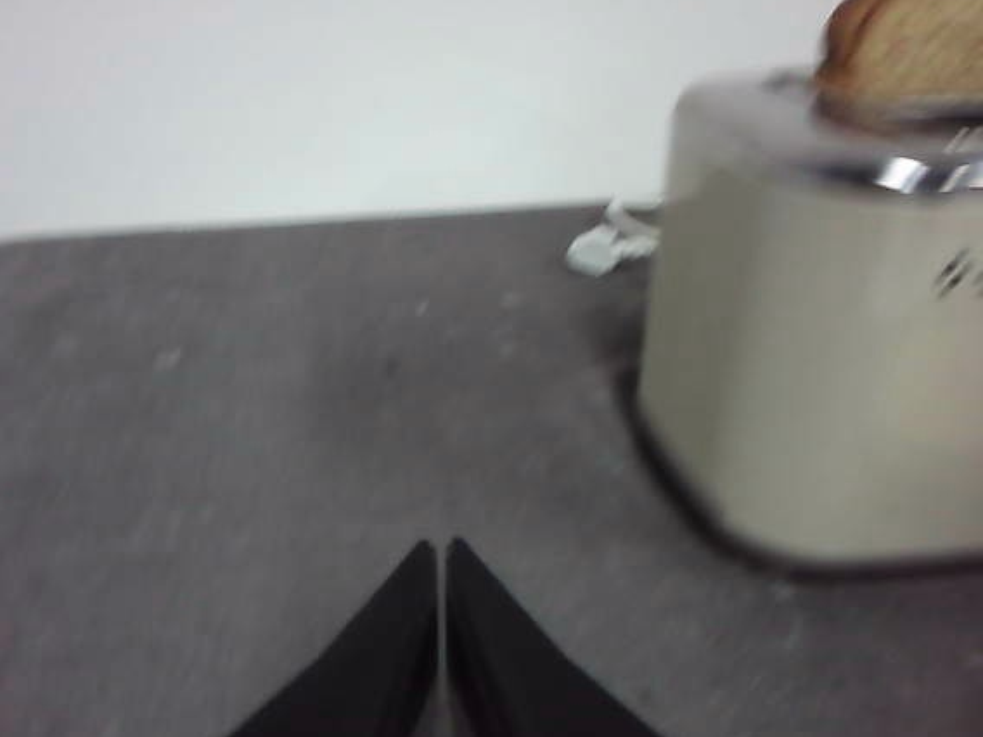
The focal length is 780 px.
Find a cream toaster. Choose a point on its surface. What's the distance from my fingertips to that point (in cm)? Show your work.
Where the fingertips would meet: pixel (448, 561), depth ≈ 12.3 cm
Cream toaster: pixel (812, 390), depth ≈ 27.9 cm
Forward = object depth - fingertip depth = 27.9 - 12.3 = 15.6 cm
Right of the fingertips ≈ 13.0 cm
Down from the fingertips ≈ -2.4 cm
Straight-line distance = √(forward² + right² + down²) = √(15.6² + 13.0² + (-2.4)²) = 20.4 cm
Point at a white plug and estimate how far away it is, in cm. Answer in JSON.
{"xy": [603, 243], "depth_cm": 60.7}
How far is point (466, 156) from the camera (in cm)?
72.4
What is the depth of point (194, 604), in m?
0.33
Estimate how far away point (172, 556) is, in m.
0.35
